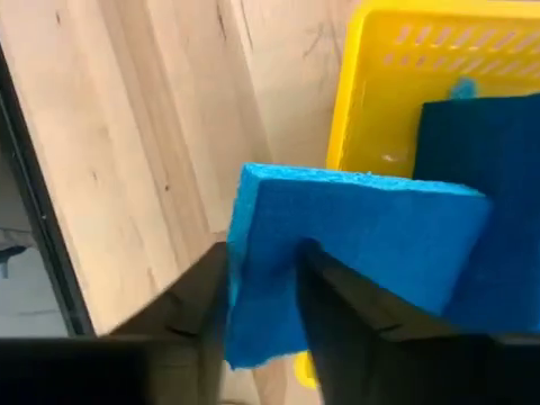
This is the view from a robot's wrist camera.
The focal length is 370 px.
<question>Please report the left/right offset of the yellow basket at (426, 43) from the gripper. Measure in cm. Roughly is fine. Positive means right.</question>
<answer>7</answer>
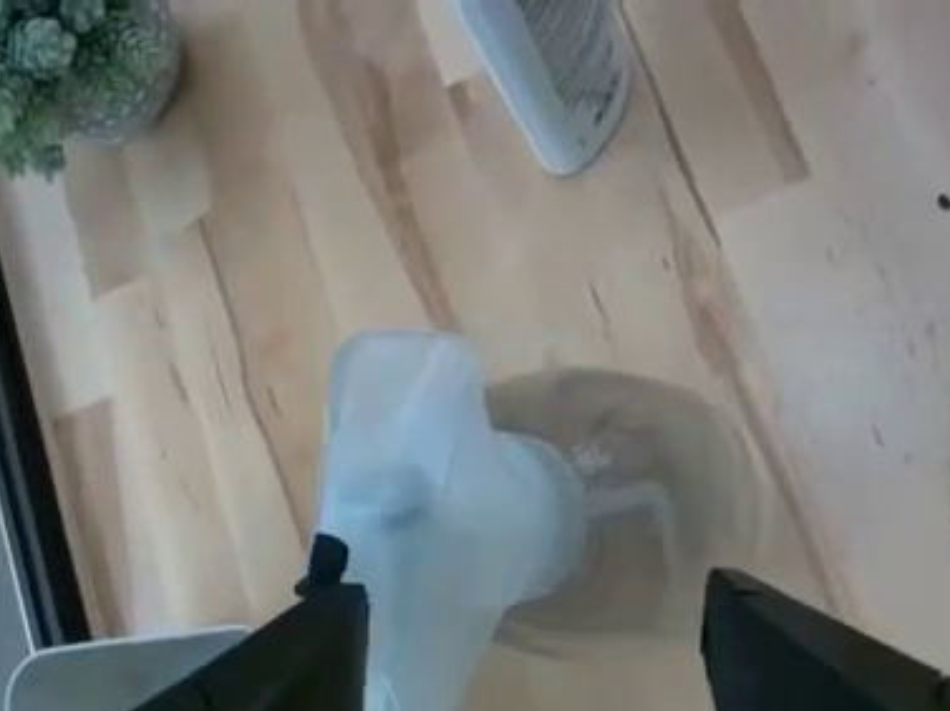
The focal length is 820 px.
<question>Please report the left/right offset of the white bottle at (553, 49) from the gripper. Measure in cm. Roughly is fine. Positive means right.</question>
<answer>2</answer>
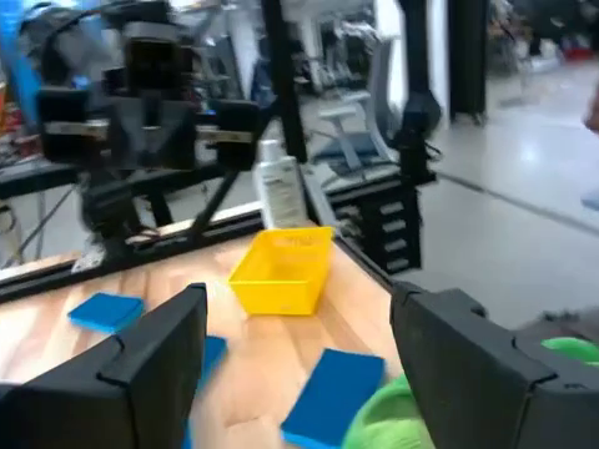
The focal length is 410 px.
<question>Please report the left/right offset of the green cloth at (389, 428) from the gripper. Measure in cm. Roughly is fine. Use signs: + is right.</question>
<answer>4</answer>
